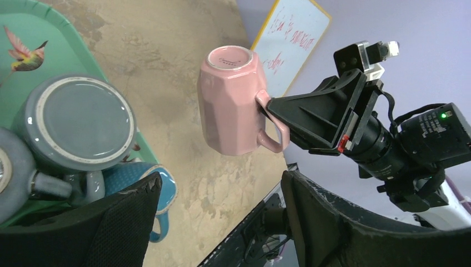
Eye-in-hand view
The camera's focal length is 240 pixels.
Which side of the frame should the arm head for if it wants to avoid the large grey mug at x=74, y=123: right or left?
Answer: right
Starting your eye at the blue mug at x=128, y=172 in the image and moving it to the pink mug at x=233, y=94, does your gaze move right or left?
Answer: right
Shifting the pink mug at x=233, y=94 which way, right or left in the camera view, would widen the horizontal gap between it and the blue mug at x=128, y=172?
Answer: right
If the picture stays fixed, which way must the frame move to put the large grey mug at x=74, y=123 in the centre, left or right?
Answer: left
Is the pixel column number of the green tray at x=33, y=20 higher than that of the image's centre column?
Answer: no
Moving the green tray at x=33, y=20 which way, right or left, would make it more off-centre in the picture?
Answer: left
